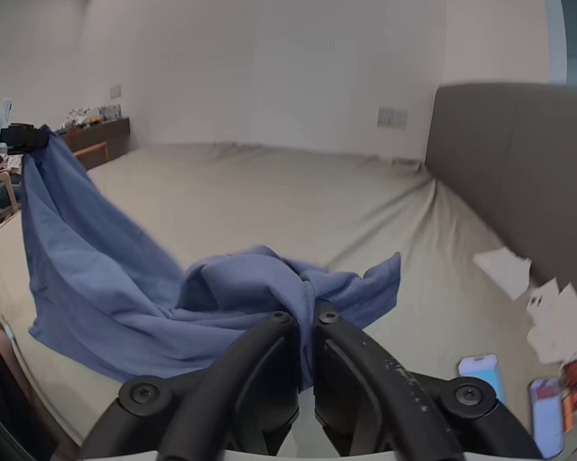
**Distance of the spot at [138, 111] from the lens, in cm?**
138.8 cm

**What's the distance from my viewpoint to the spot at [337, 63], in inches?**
39.7 in

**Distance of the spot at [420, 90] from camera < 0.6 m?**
no

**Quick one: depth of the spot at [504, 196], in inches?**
18.2 in

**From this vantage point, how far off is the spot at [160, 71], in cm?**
119.5 cm

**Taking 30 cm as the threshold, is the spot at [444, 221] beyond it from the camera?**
yes

